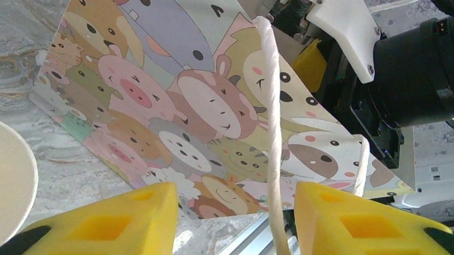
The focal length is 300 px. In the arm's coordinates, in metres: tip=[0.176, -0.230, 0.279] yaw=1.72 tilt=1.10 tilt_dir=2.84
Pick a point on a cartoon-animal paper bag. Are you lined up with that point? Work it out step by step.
Cartoon-animal paper bag: at (160, 93)
Going straight down, the gripper lands at: (53, 226)
Error right in the image ≈ 0.010 m
Error up in the image ≈ 0.073 m
Image right, in the arm's axes = (cos(yaw), sin(yaw)) = (cos(1.72), sin(1.72)) = (-0.149, 0.989)
Image up, in the arm's axes = (-sin(yaw), cos(yaw)) = (-0.989, -0.149)
Move = error right * image right + error up * image up = 0.010 * (-0.149, 0.989) + 0.073 * (-0.989, -0.149) = (-0.074, -0.001) m
Target = tip + move = (0.176, -0.230) + (-0.074, -0.001) = (0.102, -0.231) m
Distance to move = sqrt((-0.074)^2 + (-0.001)^2) = 0.074 m
Lined up (within 0.02 m)? 0.074 >= 0.02, so no
